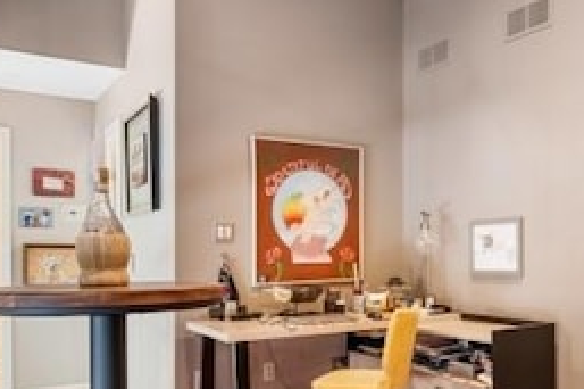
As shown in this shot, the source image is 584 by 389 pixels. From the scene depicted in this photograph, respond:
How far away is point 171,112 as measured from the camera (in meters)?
3.84

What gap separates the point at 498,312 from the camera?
11.9 feet

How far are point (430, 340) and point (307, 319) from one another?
0.80 meters

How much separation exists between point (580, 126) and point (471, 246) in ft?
3.46

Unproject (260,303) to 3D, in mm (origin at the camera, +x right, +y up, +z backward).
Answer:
(-184, -717, -3942)

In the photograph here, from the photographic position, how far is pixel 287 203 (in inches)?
162

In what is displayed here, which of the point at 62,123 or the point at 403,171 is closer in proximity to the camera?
the point at 403,171

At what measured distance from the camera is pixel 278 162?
4.09m

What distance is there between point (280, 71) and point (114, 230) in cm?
287

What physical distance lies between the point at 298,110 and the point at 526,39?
4.94ft

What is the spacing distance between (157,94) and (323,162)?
1.14 meters

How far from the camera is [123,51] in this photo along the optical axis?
4.78 m

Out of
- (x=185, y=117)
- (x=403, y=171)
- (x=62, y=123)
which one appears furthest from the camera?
(x=62, y=123)

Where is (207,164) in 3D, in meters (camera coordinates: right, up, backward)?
(-0.49, 0.16, -3.89)

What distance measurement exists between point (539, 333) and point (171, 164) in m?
2.35

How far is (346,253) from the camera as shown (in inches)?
168

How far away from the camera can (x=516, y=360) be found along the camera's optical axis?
306 cm

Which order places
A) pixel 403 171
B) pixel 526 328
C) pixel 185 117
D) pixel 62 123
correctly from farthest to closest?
pixel 62 123 > pixel 403 171 > pixel 185 117 > pixel 526 328

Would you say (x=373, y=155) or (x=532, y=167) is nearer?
(x=532, y=167)

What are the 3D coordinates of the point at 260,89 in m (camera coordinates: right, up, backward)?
(-0.17, 0.65, -4.10)

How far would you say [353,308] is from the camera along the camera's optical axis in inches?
162

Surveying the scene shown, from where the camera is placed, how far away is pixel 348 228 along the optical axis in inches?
169

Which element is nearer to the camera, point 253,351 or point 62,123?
point 253,351
